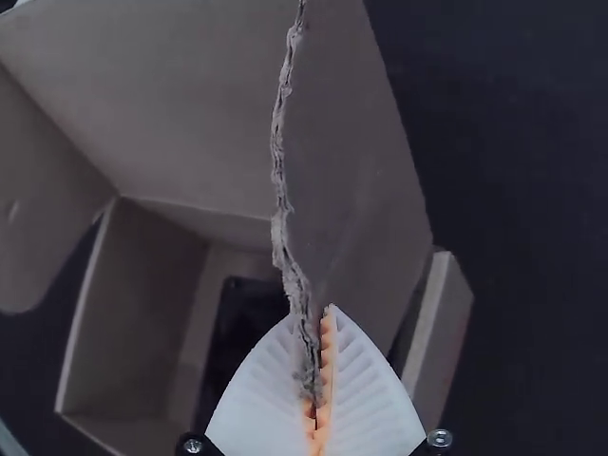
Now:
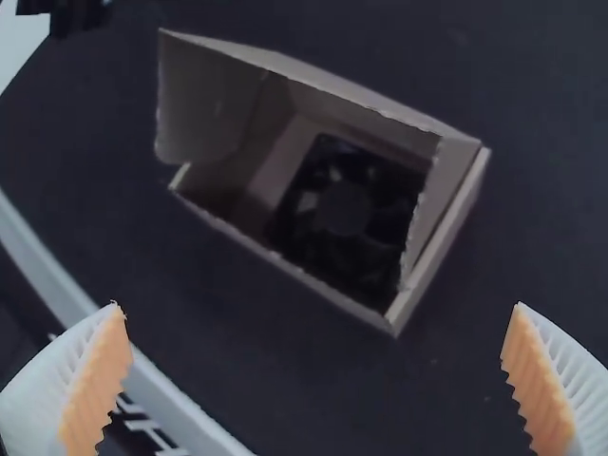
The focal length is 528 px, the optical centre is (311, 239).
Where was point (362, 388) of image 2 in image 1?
out of view
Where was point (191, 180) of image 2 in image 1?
[74, 398]
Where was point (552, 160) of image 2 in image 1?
[567, 216]
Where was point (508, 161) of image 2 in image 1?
[501, 243]
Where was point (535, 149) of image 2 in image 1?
[538, 208]
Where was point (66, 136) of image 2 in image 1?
[4, 316]
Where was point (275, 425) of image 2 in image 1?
out of view
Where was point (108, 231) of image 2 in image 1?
[60, 425]
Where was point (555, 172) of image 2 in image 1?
[575, 236]
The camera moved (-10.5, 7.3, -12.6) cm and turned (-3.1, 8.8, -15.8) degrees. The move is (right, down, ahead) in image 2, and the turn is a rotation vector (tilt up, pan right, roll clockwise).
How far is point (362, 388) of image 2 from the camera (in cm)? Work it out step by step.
Same point in image 1: out of view, so can't triangulate
Depth ≈ 37.1 cm
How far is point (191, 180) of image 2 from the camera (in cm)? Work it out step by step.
Same point in image 1: (74, 398)
Lens distortion: too large to triangulate
Depth ≈ 36.0 cm
